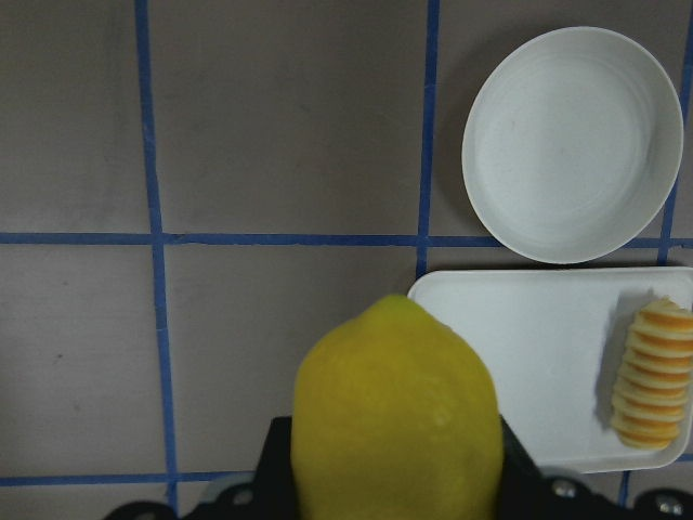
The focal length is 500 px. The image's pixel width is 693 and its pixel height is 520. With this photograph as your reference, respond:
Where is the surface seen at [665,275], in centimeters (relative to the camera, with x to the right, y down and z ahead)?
(30.7, 1.5, 48.7)

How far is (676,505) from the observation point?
0.099 metres

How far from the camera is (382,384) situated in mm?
136

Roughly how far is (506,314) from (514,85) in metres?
0.209

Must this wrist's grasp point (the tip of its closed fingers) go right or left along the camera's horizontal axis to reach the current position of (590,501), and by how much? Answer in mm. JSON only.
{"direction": "right", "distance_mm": 39}

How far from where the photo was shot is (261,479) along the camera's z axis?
0.118 m

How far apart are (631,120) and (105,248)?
0.479 meters

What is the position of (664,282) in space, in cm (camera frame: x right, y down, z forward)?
(30.8, 2.2, 49.0)

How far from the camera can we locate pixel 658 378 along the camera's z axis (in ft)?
1.538

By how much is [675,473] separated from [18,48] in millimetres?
755

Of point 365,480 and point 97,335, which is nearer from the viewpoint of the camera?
point 365,480

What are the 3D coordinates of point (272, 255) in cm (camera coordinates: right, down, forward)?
(-6.9, -0.4, 45.3)

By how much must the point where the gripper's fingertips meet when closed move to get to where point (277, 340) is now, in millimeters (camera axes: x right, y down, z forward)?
(-78, 18, 313)

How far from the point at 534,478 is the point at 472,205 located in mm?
334

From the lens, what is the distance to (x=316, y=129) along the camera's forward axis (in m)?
0.431

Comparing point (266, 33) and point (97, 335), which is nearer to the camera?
point (266, 33)

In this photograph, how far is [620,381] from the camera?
19.52 inches

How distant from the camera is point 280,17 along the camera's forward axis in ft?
1.339

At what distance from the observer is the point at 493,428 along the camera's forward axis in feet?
0.440

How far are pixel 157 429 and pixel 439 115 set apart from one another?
1.287 feet

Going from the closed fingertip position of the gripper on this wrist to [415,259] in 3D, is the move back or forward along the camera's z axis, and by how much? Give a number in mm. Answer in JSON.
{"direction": "forward", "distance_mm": 306}

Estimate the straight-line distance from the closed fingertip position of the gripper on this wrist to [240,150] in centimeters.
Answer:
32.6

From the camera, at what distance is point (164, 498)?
50.1cm

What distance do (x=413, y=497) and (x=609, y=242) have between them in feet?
1.343

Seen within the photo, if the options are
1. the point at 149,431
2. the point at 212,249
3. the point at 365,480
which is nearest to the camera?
the point at 365,480

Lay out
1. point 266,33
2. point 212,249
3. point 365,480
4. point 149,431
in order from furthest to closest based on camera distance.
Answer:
point 149,431 → point 212,249 → point 266,33 → point 365,480
